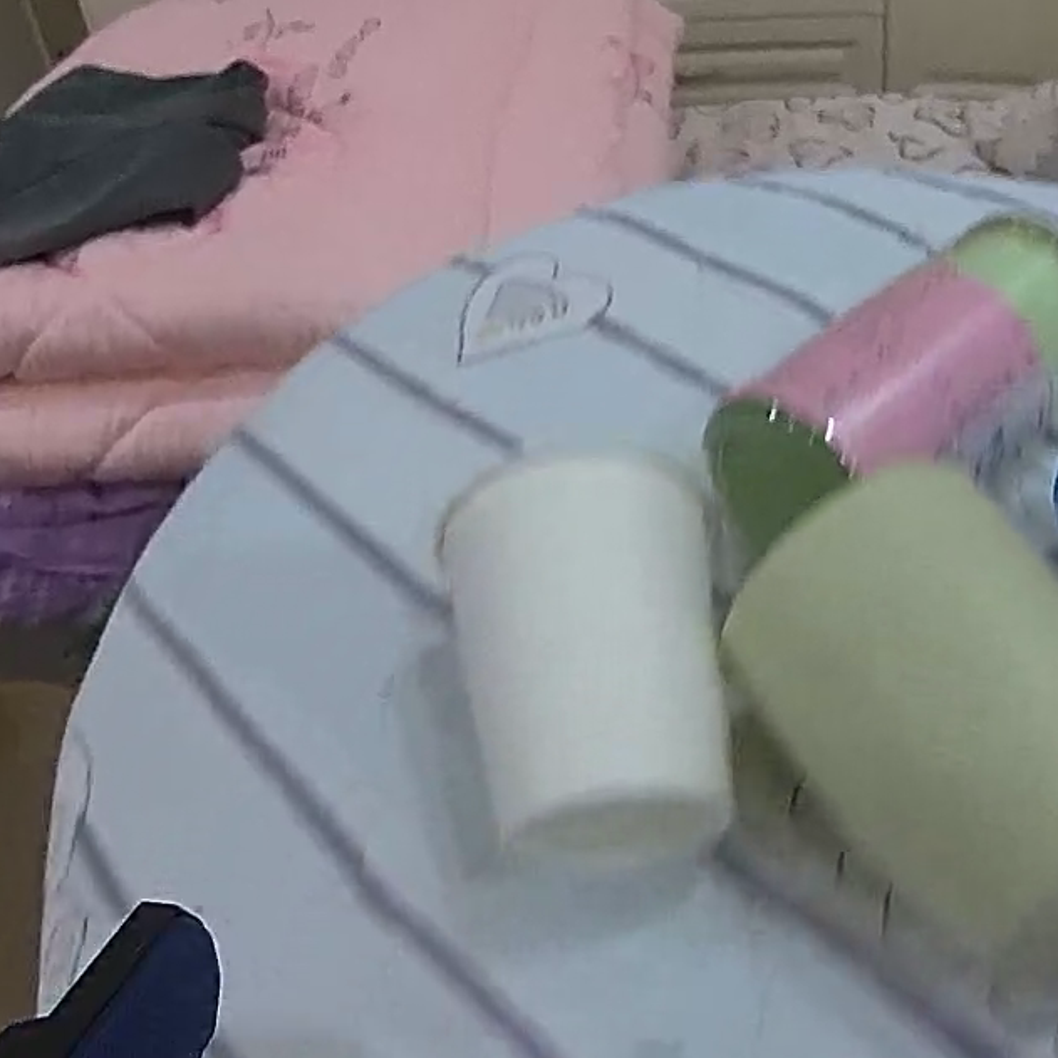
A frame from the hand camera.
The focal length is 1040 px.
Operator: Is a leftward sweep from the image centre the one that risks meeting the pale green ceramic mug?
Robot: no
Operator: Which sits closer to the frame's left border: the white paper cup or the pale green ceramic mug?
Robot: the white paper cup
